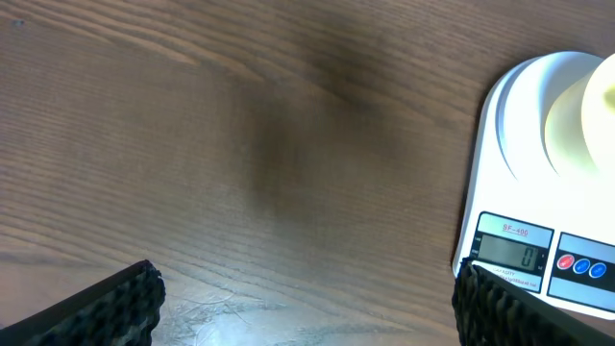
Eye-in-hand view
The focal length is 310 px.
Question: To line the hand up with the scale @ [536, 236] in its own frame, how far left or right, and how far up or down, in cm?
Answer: Right 19.0 cm, then down 9.0 cm

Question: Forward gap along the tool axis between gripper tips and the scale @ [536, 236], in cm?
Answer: 13.9 cm

